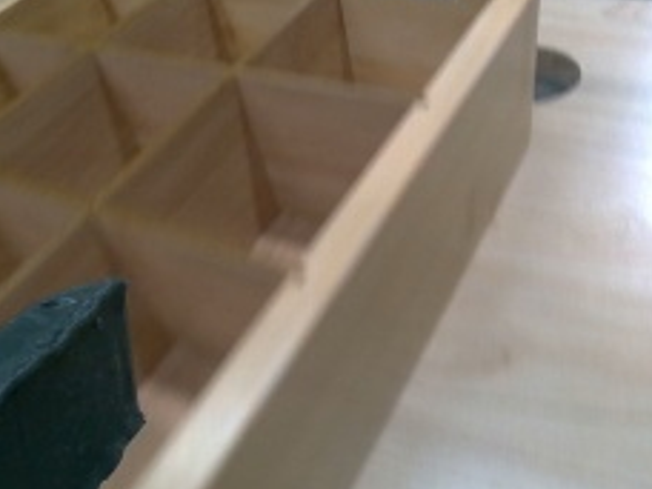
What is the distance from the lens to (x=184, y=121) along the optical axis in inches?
7.91

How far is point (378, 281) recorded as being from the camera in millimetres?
159

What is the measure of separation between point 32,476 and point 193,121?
15.1 centimetres

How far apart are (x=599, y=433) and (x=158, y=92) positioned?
190mm

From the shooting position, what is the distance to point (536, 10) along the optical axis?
9.06 inches

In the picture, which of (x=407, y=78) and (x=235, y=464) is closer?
(x=235, y=464)

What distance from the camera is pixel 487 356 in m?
0.20

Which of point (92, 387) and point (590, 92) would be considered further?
point (590, 92)

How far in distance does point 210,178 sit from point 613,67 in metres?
0.21

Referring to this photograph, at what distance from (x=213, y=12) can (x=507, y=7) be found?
0.470 ft

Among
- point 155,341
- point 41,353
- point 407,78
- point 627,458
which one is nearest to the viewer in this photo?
point 41,353

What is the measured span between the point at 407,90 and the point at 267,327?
17.8 cm

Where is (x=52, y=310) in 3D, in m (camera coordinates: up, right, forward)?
(-0.008, -0.034, 0.080)

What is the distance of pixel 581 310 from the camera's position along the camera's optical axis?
20.7cm

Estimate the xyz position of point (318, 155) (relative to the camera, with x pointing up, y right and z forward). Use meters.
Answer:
(0.032, -0.002, 0.229)

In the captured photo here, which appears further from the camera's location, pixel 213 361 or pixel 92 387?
pixel 213 361

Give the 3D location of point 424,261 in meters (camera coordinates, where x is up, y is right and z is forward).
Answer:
(-0.005, 0.030, 0.186)

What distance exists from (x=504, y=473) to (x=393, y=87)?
0.18 meters

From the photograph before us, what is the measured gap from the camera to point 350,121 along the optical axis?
0.21 metres

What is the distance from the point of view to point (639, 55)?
0.30 m

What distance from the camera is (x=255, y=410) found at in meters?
0.12

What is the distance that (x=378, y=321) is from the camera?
166 millimetres

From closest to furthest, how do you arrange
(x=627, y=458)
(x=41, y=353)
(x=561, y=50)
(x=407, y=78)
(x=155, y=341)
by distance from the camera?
(x=41, y=353)
(x=627, y=458)
(x=155, y=341)
(x=407, y=78)
(x=561, y=50)
